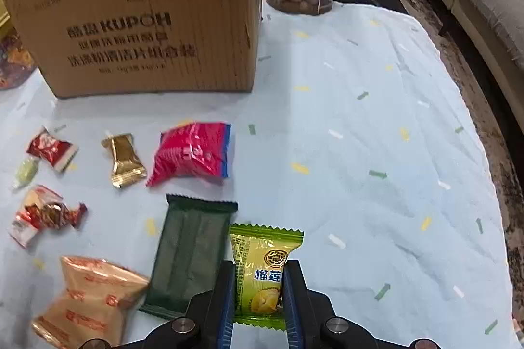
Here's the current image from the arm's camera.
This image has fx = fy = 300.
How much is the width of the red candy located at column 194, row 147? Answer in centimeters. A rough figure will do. 4
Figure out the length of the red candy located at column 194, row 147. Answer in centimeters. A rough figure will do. 6
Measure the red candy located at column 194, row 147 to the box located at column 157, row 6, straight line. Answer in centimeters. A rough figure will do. 12
